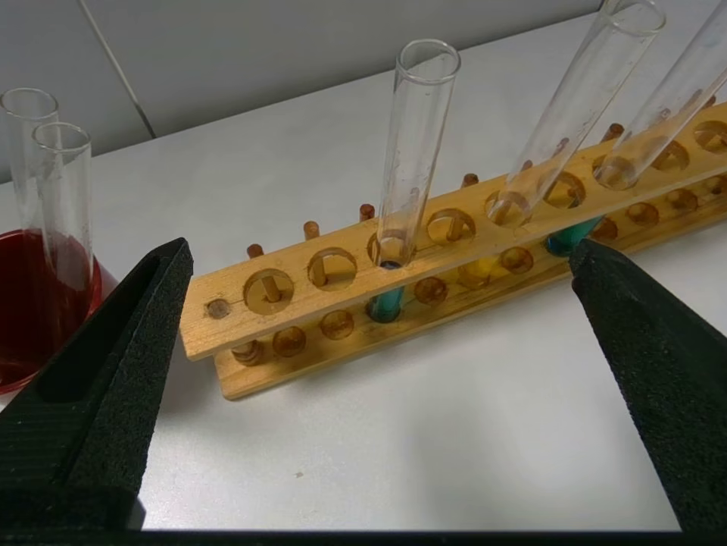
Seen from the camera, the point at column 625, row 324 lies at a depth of 10.2 cm.
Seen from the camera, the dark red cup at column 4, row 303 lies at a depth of 23.7 cm.
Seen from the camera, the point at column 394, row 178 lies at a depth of 17.2 cm.
